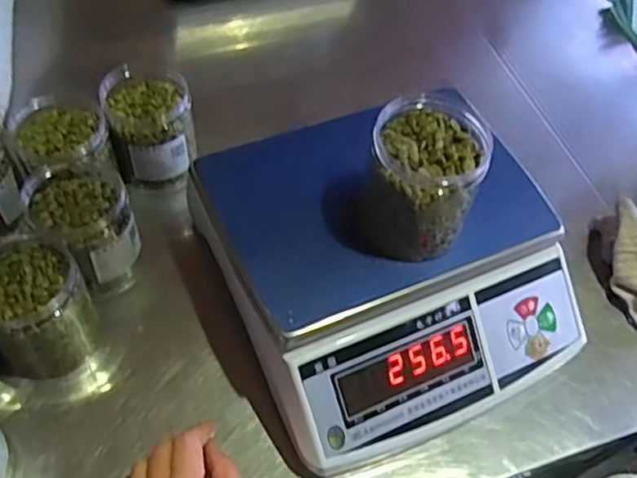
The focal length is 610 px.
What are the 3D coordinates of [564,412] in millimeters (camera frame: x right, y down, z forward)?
(221, 156, 551)

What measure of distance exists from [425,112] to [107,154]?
1.005 ft

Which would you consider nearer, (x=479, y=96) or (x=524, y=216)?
(x=524, y=216)

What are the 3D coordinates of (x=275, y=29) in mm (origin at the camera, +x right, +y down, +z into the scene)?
(-59, -283, 829)

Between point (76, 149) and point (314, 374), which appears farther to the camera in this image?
point (76, 149)

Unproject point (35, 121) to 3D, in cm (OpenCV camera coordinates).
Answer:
(-26.6, -11.1, 57.7)

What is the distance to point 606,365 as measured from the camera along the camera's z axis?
577mm

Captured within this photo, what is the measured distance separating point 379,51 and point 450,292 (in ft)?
1.815

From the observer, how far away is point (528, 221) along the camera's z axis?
0.525 metres

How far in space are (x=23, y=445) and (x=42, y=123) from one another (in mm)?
287

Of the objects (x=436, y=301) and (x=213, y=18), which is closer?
(x=436, y=301)

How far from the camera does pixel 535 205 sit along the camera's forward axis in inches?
21.02

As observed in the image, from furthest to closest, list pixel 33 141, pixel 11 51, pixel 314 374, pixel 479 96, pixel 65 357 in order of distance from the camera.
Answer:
pixel 479 96 > pixel 11 51 > pixel 33 141 > pixel 65 357 > pixel 314 374

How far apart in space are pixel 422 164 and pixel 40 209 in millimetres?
320

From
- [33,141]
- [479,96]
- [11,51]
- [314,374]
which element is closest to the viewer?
[314,374]

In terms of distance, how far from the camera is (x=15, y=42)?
70.6cm

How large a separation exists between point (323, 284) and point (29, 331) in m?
0.225

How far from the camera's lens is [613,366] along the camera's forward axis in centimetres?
57.7

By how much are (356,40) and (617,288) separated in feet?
1.778

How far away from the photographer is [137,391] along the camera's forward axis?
552 millimetres

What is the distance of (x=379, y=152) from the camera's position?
0.427m

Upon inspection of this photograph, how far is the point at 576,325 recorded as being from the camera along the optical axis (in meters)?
0.544

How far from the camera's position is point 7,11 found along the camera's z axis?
27.96 inches
